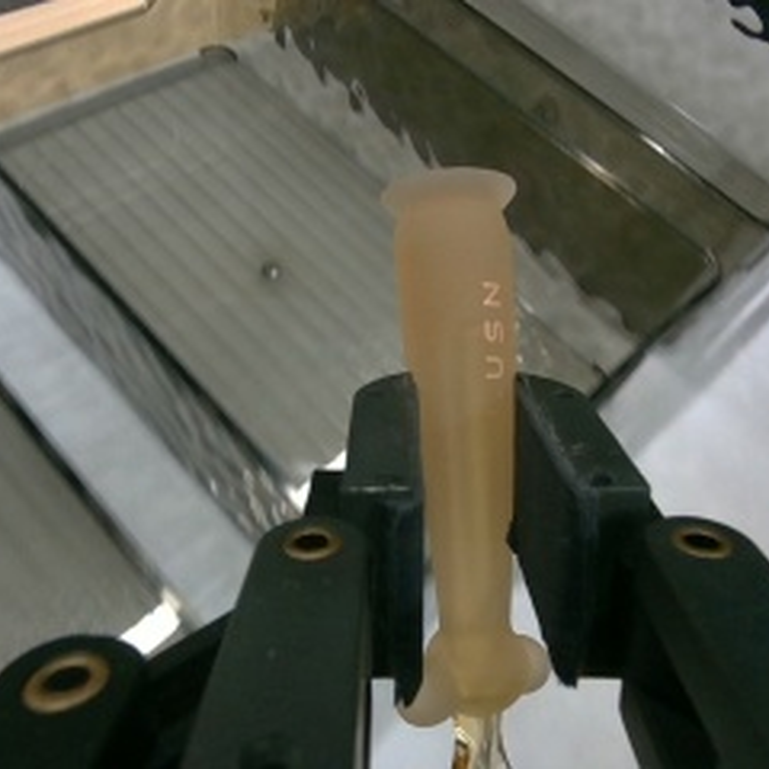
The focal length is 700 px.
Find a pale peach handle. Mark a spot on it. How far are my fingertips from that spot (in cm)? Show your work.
Where the fingertips would meet: pixel (465, 431), depth ≈ 11.4 cm
Pale peach handle: pixel (450, 241), depth ≈ 9.5 cm
Ahead = object depth − fingertip depth = 9.5 − 11.4 = -1.9 cm
Right of the fingertips ≈ -0.4 cm
Down from the fingertips ≈ -2.7 cm
Total distance = √(ahead² + right² + down²) = √((-1.9)² + (-0.4)² + (-2.7)²) = 3.3 cm
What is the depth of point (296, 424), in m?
0.25
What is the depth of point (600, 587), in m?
0.08
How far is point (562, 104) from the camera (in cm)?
25.9
